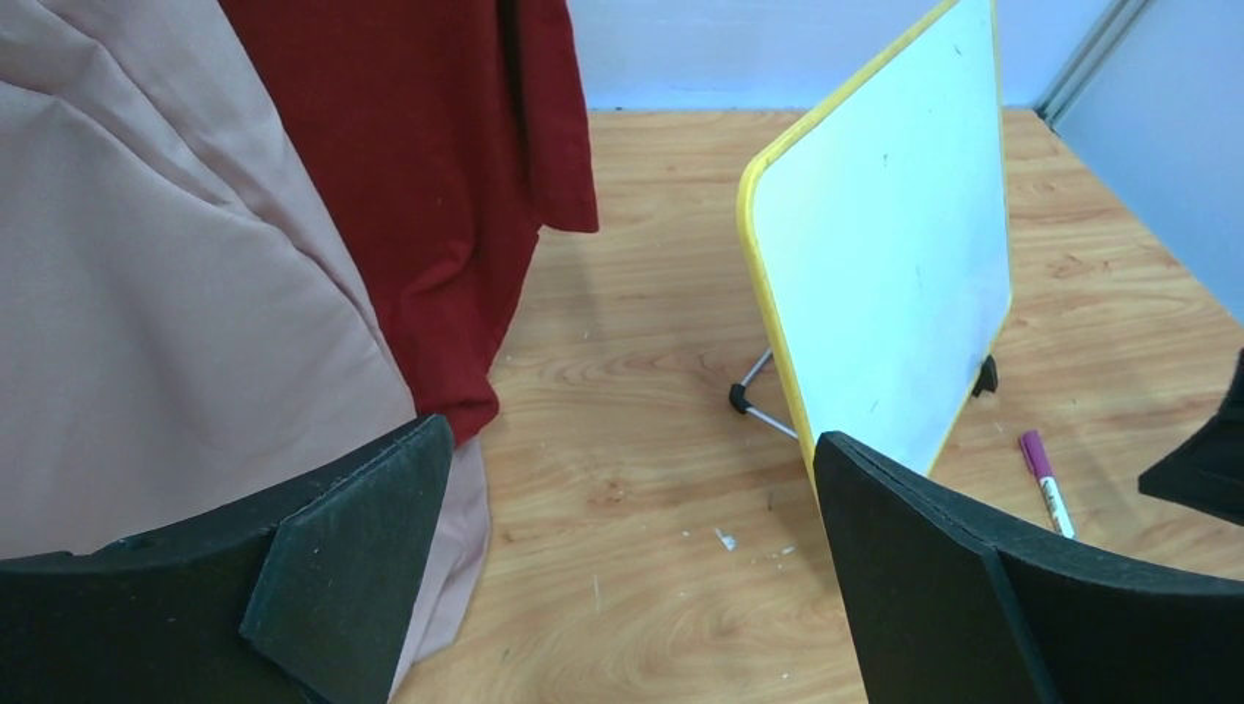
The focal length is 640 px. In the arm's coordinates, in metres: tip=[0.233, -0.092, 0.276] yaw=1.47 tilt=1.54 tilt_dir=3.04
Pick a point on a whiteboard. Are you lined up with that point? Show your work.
Whiteboard: pixel (875, 187)
Spot straight below the gripper: (565, 678)
Gap right in the image ≈ 0.136 m
Gap up in the image ≈ 0.208 m
Image right, in the arm's axes = (cos(yaw), sin(yaw)) = (cos(1.47), sin(1.47)) = (0.101, 0.995)
Image up, in the arm's axes = (-sin(yaw), cos(yaw)) = (-0.995, 0.101)
Move = gap right × image right + gap up × image up = 0.136 × (0.101, 0.995) + 0.208 × (-0.995, 0.101) = (-0.193, 0.156) m
New position = tip + move = (0.233, -0.092) + (-0.193, 0.156) = (0.040, 0.064) m
Length of the move = √((-0.193)² + 0.156²) = 0.248 m
Lined up (within 0.02 m)? 0.248 ≥ 0.02, so no
